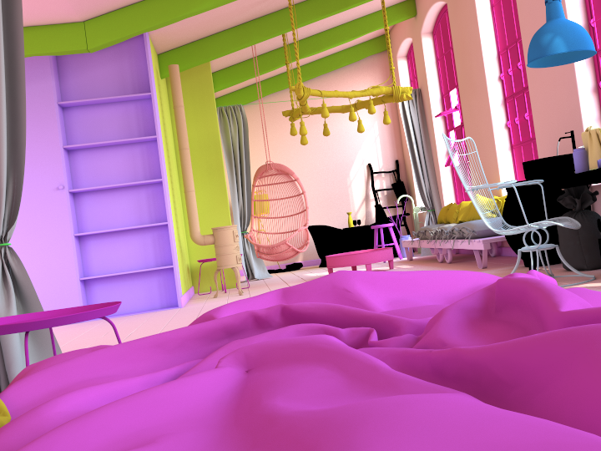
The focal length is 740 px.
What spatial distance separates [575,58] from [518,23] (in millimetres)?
2745

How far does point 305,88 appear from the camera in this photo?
28.6 ft

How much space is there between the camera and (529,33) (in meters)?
7.58

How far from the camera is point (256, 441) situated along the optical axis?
945 millimetres

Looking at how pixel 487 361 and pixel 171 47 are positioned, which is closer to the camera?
pixel 487 361

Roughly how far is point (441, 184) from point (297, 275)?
270cm

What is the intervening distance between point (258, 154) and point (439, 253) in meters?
5.29

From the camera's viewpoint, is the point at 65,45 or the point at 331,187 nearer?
the point at 65,45

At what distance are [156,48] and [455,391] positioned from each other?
8632 mm

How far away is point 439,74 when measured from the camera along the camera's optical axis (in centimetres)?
1159

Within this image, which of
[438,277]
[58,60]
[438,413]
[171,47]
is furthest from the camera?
[171,47]

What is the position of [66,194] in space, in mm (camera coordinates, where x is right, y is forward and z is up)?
(-2464, 7973, 333)

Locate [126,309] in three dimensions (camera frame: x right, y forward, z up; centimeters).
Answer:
(-189, 824, -91)

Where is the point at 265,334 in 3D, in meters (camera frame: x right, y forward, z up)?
(-0.07, 1.52, -0.22)

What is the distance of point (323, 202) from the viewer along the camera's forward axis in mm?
13706

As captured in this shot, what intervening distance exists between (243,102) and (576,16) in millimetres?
7624

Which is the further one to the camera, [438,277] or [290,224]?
[290,224]

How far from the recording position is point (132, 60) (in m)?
8.31

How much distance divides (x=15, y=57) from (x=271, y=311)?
252 centimetres

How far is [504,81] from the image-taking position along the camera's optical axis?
29.5 ft

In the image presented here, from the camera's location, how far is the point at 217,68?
1126cm

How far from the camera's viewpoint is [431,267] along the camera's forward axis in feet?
29.1

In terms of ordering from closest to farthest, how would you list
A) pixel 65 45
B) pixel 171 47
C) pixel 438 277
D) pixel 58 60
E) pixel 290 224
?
pixel 438 277, pixel 65 45, pixel 58 60, pixel 171 47, pixel 290 224
